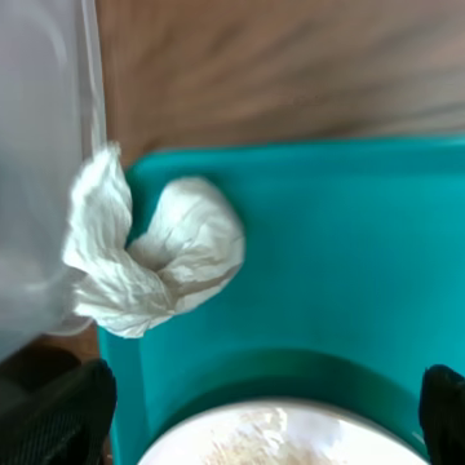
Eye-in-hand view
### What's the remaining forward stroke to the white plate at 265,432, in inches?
2.8

